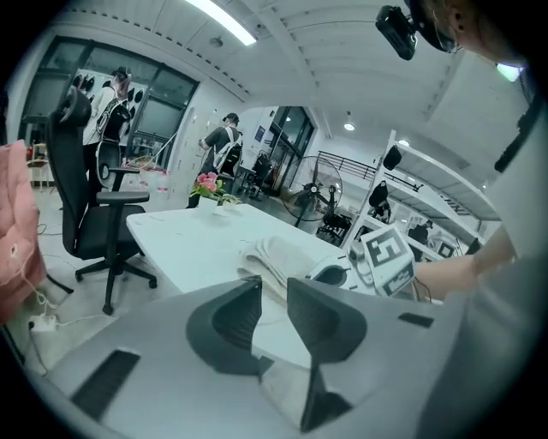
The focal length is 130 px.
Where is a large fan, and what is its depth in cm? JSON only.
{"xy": [311, 195], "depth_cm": 152.5}
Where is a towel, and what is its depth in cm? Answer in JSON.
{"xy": [275, 250], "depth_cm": 41.1}
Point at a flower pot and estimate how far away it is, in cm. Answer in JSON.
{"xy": [206, 205], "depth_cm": 44.3}
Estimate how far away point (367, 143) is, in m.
5.406
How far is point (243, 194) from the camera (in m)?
3.802
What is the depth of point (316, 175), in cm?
143.7
